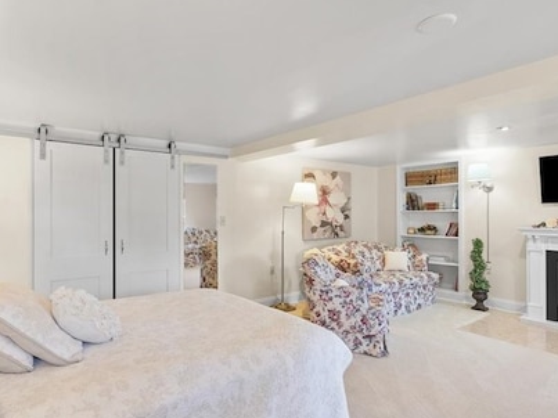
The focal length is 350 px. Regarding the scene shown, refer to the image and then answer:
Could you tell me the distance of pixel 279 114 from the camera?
3.20m

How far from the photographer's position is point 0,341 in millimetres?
1415

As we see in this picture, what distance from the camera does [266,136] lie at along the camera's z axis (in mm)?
4074

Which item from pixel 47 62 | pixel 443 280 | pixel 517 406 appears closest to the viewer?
pixel 47 62

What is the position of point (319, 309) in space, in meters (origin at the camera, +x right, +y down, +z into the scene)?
(0.39, 1.01, 3.60)

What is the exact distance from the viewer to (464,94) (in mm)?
2529

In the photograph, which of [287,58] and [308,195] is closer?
[287,58]

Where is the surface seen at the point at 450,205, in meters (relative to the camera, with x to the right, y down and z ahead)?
(2.66, -0.05, 5.77)

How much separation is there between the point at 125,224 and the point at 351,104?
2.74m

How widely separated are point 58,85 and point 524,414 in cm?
383

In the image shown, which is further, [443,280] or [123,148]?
[443,280]

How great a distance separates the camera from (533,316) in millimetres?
4504

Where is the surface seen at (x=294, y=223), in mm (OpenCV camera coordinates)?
(208, 222, 5398)

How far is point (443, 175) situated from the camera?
5711 millimetres

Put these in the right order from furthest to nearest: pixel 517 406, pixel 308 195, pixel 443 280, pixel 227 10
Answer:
pixel 443 280 → pixel 308 195 → pixel 517 406 → pixel 227 10

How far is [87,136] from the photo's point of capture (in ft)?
12.2

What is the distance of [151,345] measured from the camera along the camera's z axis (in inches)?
70.7

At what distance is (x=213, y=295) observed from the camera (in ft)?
9.16

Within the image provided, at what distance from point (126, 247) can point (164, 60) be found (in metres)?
2.54

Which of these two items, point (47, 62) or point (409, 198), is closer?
point (47, 62)

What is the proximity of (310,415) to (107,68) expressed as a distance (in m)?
2.31

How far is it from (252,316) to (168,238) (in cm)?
233

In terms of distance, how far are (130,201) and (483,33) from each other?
3.56 m
